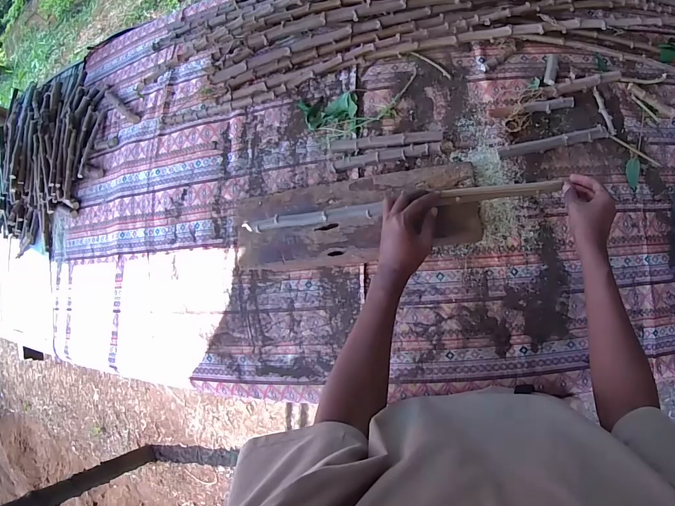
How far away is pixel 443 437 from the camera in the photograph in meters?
0.328

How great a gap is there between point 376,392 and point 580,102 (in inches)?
22.04

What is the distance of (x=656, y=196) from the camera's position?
20.01 inches

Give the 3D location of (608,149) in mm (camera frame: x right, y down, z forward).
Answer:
(438, -174, 538)

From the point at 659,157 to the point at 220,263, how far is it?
817mm

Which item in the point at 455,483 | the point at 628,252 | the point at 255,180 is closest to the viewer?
the point at 455,483

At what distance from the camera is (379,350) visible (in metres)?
0.477

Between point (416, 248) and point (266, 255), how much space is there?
0.270 metres

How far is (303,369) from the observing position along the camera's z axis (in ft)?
2.192

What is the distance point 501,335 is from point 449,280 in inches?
4.68

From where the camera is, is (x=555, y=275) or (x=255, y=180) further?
(x=255, y=180)

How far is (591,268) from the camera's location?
432 millimetres

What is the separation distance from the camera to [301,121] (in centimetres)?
70.9

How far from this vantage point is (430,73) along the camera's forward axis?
646 millimetres

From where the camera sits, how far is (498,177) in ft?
1.945

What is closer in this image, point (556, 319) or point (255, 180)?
point (556, 319)

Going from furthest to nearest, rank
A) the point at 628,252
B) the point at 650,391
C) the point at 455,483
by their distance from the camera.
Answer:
the point at 628,252 > the point at 650,391 > the point at 455,483

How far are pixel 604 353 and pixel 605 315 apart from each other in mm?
49

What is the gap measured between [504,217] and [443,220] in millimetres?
97

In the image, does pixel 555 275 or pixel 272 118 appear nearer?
pixel 555 275

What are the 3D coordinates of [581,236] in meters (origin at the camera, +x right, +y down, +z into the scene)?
(0.315, -0.020, 0.455)

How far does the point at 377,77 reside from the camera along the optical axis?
0.674 metres

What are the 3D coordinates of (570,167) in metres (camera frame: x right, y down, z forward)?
(0.370, -0.141, 0.560)
